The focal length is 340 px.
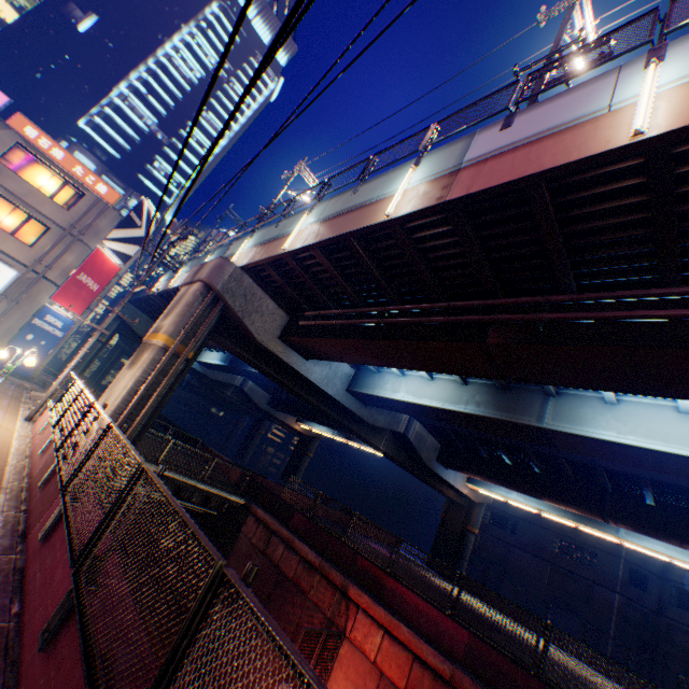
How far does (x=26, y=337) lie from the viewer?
67.0 ft

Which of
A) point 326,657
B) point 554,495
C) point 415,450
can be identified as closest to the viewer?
point 326,657

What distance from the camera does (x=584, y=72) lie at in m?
6.84

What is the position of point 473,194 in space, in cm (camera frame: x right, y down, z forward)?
(270, -315, 723)

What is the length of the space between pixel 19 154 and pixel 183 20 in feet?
157

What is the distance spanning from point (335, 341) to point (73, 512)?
1033 cm

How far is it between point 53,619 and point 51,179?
26.1 metres

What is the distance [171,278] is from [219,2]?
2210 inches

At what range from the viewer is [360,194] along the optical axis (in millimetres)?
11156

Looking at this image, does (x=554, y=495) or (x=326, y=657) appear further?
(x=554, y=495)

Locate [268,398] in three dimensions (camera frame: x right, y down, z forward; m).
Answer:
(-10.15, 7.27, 46.06)

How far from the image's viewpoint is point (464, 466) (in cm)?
2466

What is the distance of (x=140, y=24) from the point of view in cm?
4694

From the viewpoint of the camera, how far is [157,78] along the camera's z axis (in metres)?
48.5

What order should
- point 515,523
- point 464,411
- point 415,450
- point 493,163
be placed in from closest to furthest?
1. point 493,163
2. point 464,411
3. point 415,450
4. point 515,523

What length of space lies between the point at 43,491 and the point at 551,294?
1199 centimetres

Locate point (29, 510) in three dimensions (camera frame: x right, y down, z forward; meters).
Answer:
(-6.01, 3.17, 6.57)

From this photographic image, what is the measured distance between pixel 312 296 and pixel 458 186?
8.76m

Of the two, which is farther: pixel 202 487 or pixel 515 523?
pixel 515 523

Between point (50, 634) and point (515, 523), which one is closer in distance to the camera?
point (50, 634)

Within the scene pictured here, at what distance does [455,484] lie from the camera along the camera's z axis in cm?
2848

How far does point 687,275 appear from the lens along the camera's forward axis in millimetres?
6832

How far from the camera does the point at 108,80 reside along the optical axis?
44.8 meters
